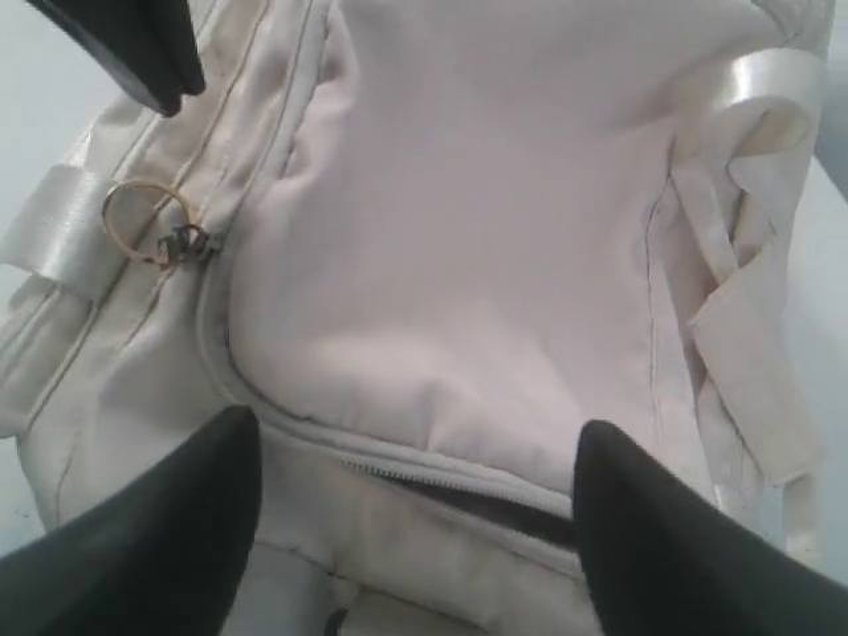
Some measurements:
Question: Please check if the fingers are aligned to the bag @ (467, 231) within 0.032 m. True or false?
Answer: True.

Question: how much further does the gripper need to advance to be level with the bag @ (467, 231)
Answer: 6.7 in.

